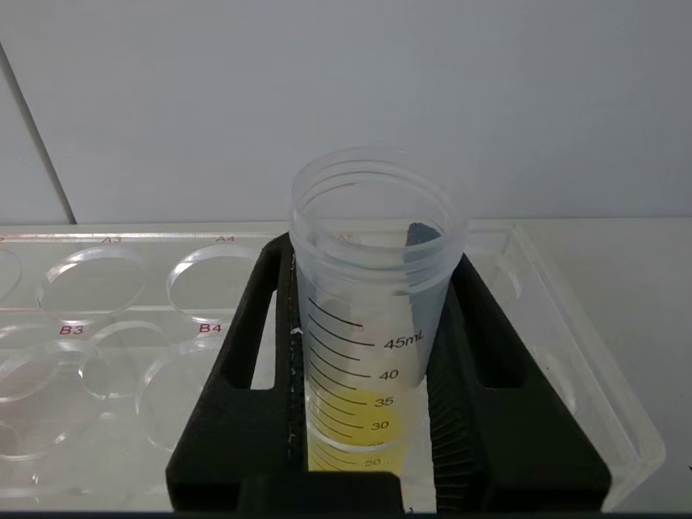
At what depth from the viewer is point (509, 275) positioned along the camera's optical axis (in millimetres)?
249

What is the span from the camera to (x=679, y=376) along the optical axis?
20.7 centimetres

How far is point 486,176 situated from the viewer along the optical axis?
10.45 inches

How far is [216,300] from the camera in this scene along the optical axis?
21.6 cm

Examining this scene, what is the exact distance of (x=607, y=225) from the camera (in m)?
0.287

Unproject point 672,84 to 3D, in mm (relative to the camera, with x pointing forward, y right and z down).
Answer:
(238, 159, -86)

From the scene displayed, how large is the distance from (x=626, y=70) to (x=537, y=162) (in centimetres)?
5.7

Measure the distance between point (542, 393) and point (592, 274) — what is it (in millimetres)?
197

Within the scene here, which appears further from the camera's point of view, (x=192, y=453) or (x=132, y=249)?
(x=132, y=249)

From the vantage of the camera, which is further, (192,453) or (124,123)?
(124,123)

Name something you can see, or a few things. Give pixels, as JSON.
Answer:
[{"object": "yellow tube", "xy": [370, 302]}]

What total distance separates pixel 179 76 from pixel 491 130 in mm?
156

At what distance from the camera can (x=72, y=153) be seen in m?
0.232

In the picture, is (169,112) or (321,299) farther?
(169,112)

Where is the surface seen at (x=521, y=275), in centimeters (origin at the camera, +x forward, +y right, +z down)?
(25.0, 9.1, 0.9)

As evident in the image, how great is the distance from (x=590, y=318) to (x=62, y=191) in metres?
0.279

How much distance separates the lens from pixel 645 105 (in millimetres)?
245

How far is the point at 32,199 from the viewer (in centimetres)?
24.8
